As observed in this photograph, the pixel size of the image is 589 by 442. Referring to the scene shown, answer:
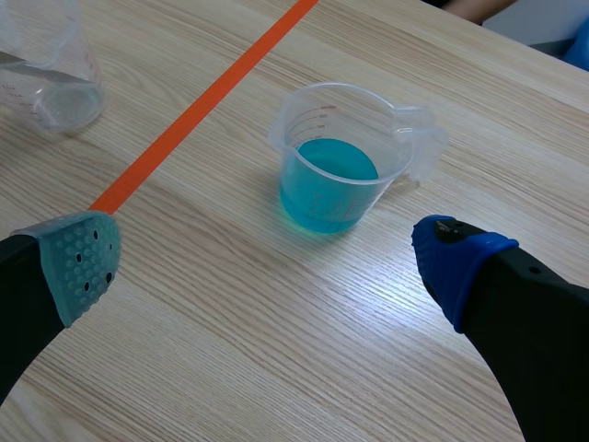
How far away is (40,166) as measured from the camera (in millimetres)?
305

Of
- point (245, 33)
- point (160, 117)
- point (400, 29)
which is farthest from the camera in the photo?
point (400, 29)

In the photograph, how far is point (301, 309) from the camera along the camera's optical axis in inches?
10.94

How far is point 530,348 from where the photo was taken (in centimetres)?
7.1

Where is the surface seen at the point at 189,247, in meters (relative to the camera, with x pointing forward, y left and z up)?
(0.289, 0.089, -0.022)

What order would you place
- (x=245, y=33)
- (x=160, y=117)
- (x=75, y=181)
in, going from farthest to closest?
1. (x=245, y=33)
2. (x=160, y=117)
3. (x=75, y=181)

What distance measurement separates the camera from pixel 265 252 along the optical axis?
0.966 ft

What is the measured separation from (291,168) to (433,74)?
10.41 inches

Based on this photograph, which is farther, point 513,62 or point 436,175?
point 513,62

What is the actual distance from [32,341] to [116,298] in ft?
0.657

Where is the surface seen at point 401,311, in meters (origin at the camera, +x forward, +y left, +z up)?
(0.287, -0.081, -0.074)

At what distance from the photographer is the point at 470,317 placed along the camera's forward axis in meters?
0.090

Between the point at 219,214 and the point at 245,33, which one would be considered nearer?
the point at 219,214

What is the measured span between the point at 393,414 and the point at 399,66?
354 millimetres

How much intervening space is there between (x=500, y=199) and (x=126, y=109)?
0.370 metres

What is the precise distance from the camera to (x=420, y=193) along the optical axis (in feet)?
1.105

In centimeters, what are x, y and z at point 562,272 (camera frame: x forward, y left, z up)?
(32.1, -23.7, -4.8)

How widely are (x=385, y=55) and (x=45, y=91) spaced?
1.114 ft

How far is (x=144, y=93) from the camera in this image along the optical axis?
353 millimetres

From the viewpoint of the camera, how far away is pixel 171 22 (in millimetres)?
404

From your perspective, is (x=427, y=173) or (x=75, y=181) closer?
(x=75, y=181)

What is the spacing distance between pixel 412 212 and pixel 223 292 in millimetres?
180

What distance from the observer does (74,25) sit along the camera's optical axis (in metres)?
0.263
